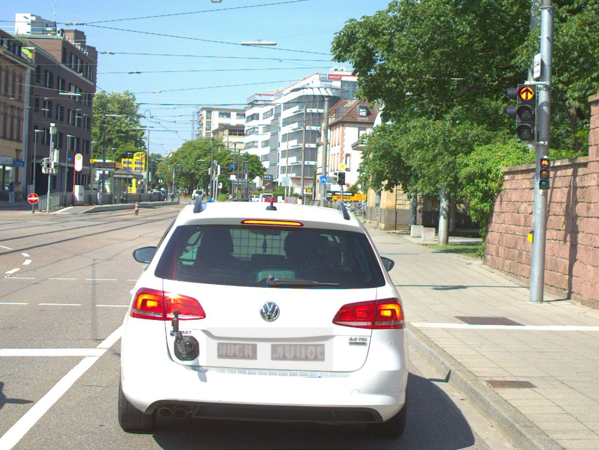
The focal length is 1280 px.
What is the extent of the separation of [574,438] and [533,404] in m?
1.28

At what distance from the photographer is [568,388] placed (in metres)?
9.69

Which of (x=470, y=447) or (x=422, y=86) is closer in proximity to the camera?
(x=470, y=447)

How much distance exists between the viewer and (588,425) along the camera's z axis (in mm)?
8086

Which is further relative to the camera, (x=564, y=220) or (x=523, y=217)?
(x=523, y=217)

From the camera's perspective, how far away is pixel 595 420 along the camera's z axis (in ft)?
27.0

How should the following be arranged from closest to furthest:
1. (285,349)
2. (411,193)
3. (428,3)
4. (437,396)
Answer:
(285,349), (437,396), (428,3), (411,193)

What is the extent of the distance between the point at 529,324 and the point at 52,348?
19.6ft

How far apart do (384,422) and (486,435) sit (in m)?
1.31

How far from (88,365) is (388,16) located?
20.8m

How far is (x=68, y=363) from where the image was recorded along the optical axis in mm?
10955

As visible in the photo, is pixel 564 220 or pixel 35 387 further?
pixel 564 220

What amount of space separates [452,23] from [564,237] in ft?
30.6

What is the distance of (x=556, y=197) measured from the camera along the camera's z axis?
1860cm

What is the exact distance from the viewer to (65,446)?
7.59 metres

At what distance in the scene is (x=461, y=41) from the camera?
1185 inches

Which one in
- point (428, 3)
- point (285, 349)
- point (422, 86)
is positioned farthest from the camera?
point (422, 86)

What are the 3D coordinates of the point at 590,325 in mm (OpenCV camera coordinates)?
(3442, 1176, 15179)

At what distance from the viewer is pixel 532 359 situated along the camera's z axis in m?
11.6

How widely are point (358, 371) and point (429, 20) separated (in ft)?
78.2

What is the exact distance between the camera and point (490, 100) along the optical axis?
122 feet

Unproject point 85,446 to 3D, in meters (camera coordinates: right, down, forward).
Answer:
(-1.29, 1.32, 7.70)

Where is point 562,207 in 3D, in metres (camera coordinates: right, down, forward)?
(4.28, -0.28, 20.91)
